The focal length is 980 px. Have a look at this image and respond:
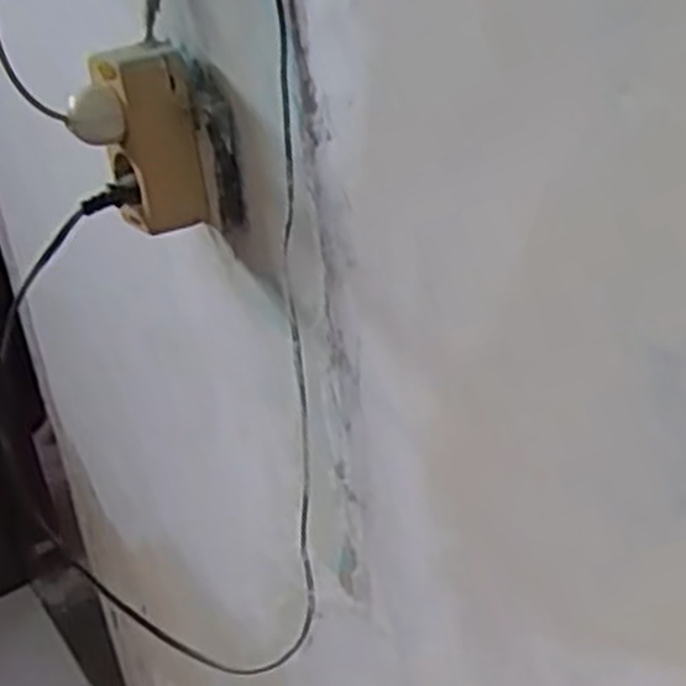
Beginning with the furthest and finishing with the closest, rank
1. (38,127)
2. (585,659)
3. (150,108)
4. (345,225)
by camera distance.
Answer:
(38,127) → (150,108) → (345,225) → (585,659)

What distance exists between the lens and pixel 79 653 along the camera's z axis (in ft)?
6.913

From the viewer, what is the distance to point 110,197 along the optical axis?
0.609 meters

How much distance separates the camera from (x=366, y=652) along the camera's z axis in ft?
2.354

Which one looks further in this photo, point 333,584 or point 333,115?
point 333,584

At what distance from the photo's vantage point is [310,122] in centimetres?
51.8

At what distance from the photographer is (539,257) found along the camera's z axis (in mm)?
405

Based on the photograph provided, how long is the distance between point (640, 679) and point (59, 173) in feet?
2.905

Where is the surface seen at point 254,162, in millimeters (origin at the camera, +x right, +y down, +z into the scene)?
(-53, -107, 595)

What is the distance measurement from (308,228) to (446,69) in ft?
0.481

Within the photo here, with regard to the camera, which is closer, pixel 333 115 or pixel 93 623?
pixel 333 115

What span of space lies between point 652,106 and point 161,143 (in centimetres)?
35.3

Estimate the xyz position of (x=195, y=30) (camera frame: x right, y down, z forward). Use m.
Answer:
(-0.089, -0.190, 0.616)

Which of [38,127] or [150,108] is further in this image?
[38,127]

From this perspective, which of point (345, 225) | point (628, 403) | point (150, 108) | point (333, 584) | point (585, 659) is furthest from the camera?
point (333, 584)

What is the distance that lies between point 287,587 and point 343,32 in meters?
0.494

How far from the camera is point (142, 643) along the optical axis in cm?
149.1

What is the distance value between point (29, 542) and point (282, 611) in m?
1.486

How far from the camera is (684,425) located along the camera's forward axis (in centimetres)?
37.9

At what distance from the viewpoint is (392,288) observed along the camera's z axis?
20.41 inches

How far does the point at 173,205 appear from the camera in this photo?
63.0cm

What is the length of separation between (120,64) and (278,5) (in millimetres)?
110

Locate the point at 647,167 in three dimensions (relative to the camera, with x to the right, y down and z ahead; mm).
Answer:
(107, -62, 345)
